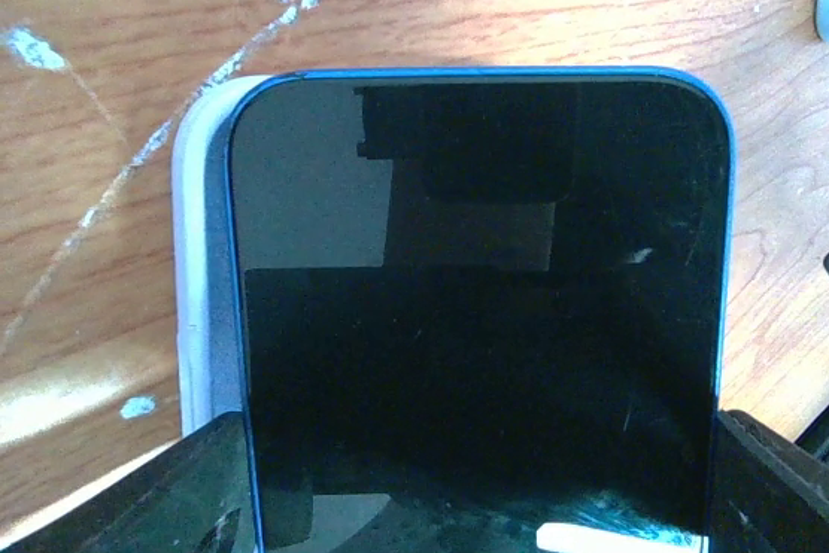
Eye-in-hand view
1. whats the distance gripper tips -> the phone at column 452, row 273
I'd put it at 3.2 centimetres.
